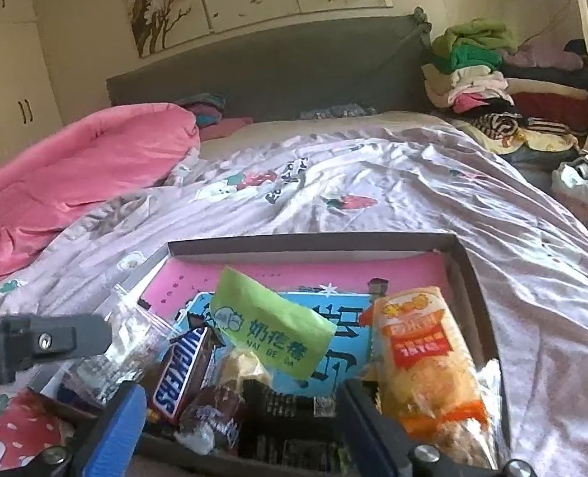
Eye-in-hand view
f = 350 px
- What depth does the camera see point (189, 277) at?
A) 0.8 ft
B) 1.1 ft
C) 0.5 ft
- B) 1.1 ft
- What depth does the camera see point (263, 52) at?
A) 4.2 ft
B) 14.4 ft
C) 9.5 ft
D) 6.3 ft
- D) 6.3 ft
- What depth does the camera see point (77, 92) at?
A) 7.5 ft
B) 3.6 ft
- A) 7.5 ft
